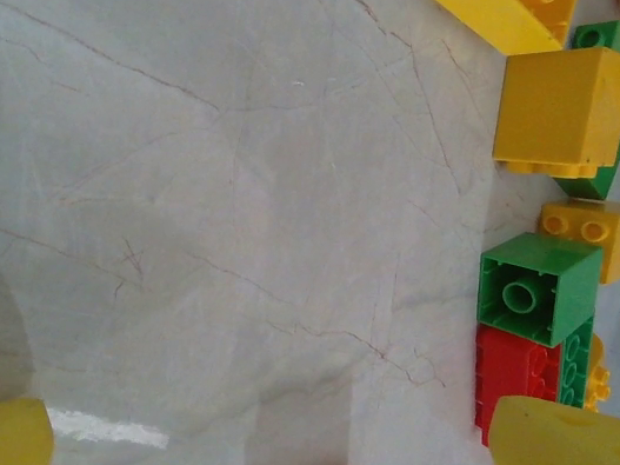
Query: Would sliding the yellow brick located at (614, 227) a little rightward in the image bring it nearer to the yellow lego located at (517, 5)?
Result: No
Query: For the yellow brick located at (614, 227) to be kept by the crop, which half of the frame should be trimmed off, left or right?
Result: Left
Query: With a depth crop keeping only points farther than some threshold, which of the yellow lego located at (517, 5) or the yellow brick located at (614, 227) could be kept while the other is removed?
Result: The yellow brick
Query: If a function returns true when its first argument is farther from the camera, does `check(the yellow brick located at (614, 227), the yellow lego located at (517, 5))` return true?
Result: Yes
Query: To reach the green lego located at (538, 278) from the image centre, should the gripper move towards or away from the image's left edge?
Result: Away from
